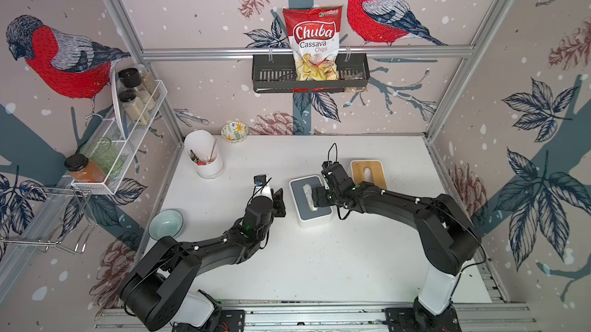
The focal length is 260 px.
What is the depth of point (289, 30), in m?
0.814
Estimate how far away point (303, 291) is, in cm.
80.0
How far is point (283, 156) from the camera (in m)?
1.149
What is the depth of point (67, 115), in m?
0.684
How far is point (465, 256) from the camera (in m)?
0.490
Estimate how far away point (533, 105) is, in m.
0.735
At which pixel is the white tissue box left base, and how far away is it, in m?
(314, 223), 0.928 m
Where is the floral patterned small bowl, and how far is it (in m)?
(232, 131), 1.227 m
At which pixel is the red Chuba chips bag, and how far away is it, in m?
(315, 31), 0.807 m
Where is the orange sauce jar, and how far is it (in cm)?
(80, 168), 59.7 cm
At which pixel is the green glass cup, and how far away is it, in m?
(100, 150), 0.712 m
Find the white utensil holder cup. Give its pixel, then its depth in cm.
(201, 146), 101.8 cm
